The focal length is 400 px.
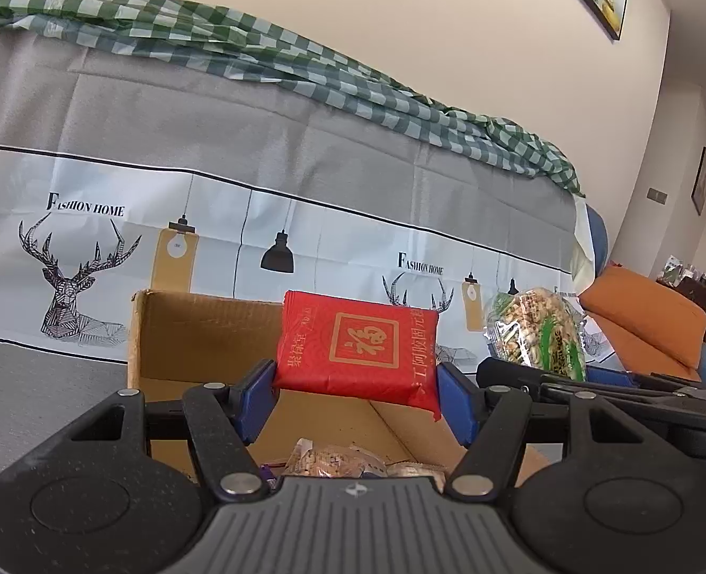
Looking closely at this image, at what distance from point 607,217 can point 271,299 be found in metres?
1.644

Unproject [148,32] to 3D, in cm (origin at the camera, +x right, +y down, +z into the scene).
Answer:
(-29.7, -36.2, 42.2)

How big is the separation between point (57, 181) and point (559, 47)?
55.81 inches

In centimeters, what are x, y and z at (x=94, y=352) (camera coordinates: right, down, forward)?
(-30.6, 8.0, 39.0)

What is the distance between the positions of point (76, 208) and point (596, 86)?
5.452 feet

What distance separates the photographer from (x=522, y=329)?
0.629ft

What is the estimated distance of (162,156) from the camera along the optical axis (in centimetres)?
50.4

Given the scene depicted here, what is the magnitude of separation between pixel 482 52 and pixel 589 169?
0.764m

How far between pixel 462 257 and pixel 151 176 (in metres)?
0.639

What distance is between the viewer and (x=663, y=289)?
1055 mm

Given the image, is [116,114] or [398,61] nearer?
[116,114]

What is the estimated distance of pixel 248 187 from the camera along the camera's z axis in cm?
57.9

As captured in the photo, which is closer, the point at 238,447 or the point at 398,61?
the point at 238,447

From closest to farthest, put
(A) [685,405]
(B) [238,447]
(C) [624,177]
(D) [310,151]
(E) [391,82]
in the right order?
(B) [238,447], (A) [685,405], (D) [310,151], (E) [391,82], (C) [624,177]

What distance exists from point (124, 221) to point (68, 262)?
100 mm

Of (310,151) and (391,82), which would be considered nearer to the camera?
(310,151)

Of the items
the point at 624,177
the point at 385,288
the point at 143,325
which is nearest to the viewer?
the point at 143,325

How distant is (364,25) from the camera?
2.406ft

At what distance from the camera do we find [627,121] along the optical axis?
4.510 ft

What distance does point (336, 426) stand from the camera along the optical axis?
0.404 meters

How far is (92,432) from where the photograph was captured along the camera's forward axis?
72mm

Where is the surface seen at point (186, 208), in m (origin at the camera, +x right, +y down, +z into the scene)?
(-0.241, -0.112, 0.527)

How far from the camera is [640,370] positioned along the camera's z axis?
2.915 ft
